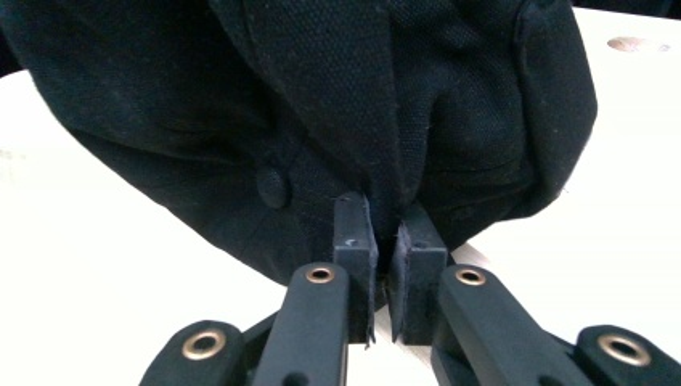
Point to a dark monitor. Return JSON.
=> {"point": null}
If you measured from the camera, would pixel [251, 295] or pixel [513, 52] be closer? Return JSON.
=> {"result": "pixel [513, 52]"}
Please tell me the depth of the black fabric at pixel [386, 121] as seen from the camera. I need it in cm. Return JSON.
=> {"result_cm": 7.5}
